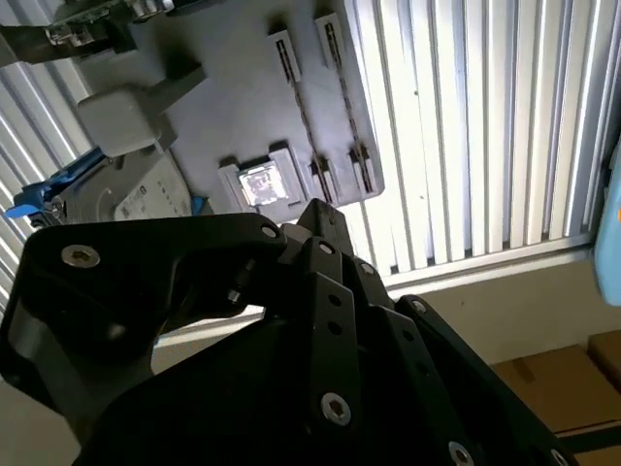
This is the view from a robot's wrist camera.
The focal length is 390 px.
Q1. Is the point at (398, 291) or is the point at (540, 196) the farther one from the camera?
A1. the point at (398, 291)

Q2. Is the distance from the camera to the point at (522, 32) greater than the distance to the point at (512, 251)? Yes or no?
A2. no

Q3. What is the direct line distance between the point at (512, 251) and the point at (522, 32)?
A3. 21.2cm

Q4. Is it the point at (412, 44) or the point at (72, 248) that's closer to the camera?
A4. the point at (72, 248)

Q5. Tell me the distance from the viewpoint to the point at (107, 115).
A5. 18.0cm

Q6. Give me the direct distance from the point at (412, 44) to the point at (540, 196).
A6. 19.7cm

